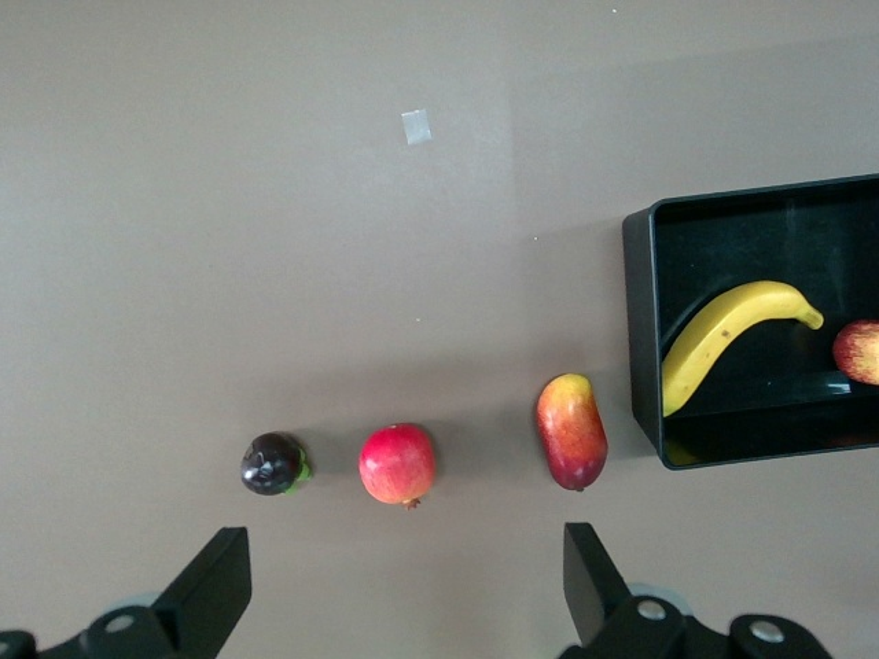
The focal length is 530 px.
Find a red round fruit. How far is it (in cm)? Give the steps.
Location: (398, 466)
Edge pixels: (387, 503), (408, 423)
Span in pixels = √((408 − 387)² + (503 − 423)²) = 83 px
Real span ≈ 8.1 cm
Distance = focal length × real span / span in pixels = 530 × 8.1 / 83 = 51.7 cm
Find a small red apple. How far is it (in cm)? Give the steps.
Location: (856, 343)
Edge pixels: (855, 321), (855, 379)
Span in pixels = 379 − 321 = 58 px
Real span ≈ 5.9 cm
Distance = focal length × real span / span in pixels = 530 × 5.9 / 58 = 53.9 cm
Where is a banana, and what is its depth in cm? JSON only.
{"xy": [746, 305], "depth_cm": 51.8}
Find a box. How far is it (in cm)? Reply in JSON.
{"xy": [773, 398], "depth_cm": 57.5}
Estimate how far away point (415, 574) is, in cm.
61.2
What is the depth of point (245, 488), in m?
0.592
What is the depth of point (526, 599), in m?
0.619
